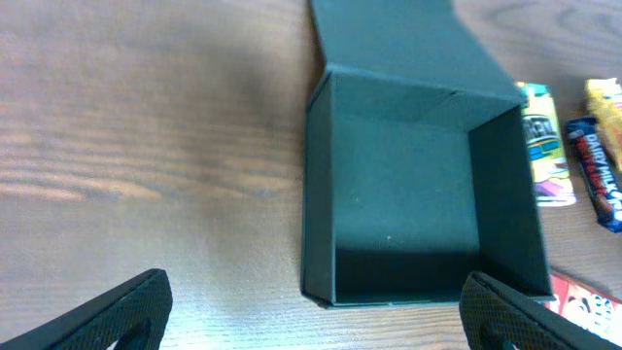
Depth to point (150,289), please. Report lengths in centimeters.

8.5

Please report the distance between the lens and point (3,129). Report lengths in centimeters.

25.7

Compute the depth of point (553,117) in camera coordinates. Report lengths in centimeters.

37.8

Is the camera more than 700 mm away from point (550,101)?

no

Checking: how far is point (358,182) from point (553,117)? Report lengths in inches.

10.3

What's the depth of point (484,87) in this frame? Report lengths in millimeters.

295

